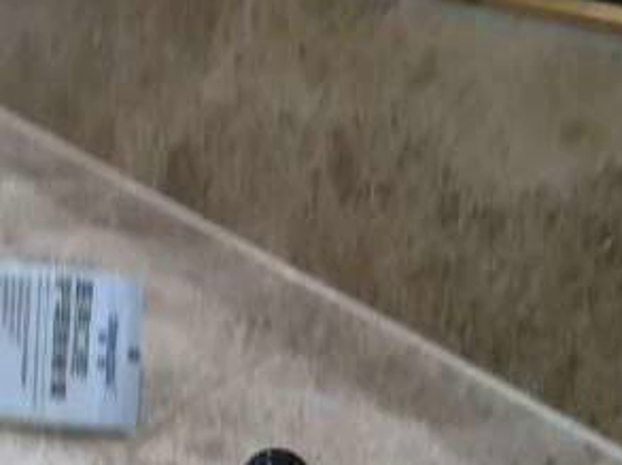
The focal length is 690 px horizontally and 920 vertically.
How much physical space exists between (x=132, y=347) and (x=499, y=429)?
0.163 m

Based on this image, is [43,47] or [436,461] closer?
[436,461]

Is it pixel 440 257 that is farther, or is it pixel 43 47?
pixel 43 47

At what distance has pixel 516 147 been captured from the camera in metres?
0.305

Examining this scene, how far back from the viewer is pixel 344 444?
0.963 ft

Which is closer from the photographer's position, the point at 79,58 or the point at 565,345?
the point at 565,345

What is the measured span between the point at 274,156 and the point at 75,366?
0.152 meters

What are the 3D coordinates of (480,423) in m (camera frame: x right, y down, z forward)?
(0.074, 0.064, 0.310)

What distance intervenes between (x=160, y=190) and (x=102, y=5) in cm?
9.8

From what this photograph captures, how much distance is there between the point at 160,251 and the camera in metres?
0.412

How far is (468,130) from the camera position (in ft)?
1.042

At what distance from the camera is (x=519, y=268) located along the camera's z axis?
314 millimetres

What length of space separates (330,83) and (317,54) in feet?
0.043

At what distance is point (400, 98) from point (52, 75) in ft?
0.986

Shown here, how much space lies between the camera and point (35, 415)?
0.281m

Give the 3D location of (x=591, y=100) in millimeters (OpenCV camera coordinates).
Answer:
(107, -37, 284)

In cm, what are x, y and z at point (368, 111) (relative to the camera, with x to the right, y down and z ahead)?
(2.6, -4.3, 34.8)

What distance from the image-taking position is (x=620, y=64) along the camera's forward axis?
27.6 cm

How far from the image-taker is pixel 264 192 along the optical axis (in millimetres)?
402

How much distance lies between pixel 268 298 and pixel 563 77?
169 millimetres

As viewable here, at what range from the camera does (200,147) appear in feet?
1.401
